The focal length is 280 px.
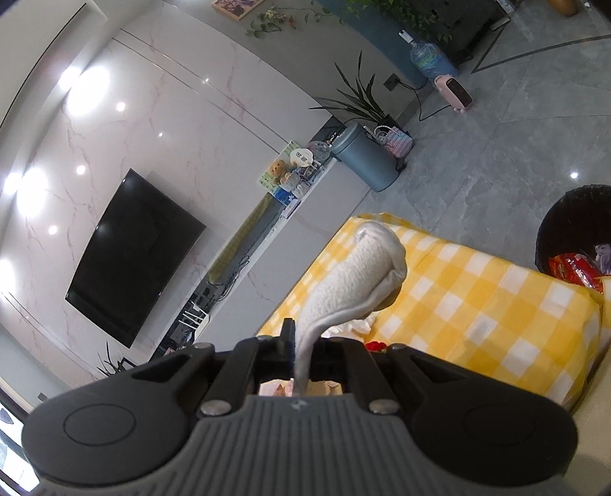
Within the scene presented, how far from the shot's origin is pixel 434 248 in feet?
1.15

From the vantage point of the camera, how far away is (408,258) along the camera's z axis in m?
0.39

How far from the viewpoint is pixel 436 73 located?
1.72 meters

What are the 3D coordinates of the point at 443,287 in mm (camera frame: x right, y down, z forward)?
(164, 36, 299)

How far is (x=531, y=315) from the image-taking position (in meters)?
0.18

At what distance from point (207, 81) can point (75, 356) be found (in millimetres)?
2511

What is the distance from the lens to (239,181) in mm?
1847

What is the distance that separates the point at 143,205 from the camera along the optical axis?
164.8cm

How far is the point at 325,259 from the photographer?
0.63m

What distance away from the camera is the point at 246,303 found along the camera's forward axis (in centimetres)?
179.6

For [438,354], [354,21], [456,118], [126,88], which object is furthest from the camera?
[354,21]

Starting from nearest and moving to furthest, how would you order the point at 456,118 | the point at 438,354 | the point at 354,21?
the point at 438,354
the point at 456,118
the point at 354,21

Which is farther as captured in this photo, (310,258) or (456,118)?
(310,258)

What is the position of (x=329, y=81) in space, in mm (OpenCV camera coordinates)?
(210, -1268, 1796)

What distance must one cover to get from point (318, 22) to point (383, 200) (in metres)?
1.52

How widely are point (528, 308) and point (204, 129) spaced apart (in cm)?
195.7

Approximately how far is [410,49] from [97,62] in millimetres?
2524

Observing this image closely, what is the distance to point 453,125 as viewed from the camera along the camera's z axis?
1.33 m

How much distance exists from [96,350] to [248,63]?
8.406 feet

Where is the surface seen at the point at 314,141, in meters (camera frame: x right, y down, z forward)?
(0.092, -0.792, 1.876)

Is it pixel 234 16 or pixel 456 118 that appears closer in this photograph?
pixel 456 118

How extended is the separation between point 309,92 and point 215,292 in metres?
1.58
